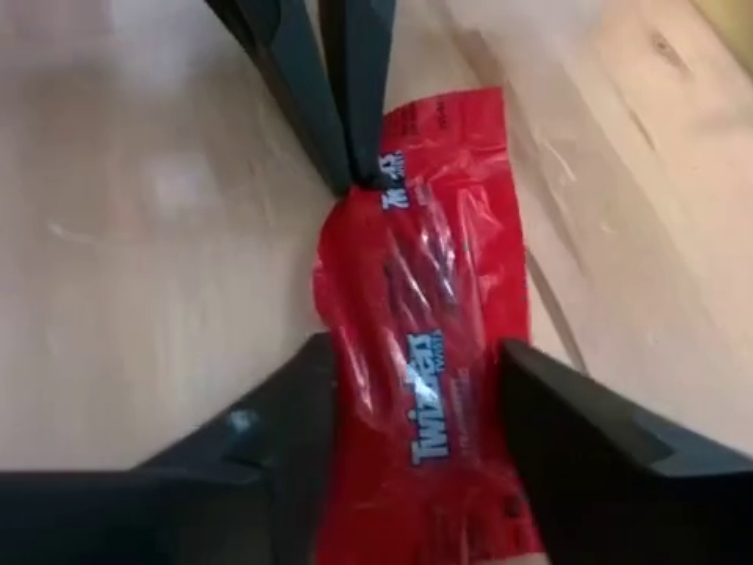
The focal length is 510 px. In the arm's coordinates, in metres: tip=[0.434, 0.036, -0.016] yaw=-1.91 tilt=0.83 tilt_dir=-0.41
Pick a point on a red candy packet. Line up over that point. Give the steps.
Red candy packet: at (421, 292)
Spot straight below the gripper: (428, 367)
Offset right in the image ≈ -0.004 m
Offset up in the image ≈ 0.010 m
Image right, in the arm's axes = (cos(yaw), sin(yaw)) = (cos(-1.91), sin(-1.91)) = (-0.333, -0.943)
Image up, in the arm's axes = (-sin(yaw), cos(yaw)) = (0.943, -0.333)
Move = offset right × image right + offset up × image up = -0.004 × (-0.333, -0.943) + 0.010 × (0.943, -0.333) = (0.011, 0.000) m
Goal = tip + move = (0.434, 0.036) + (0.011, 0.000) = (0.445, 0.036) m
Distance to move = √(0.011² + 0.000²) = 0.011 m
Lined up before the move (within 0.02 m)? 0.011 < 0.02, so yes
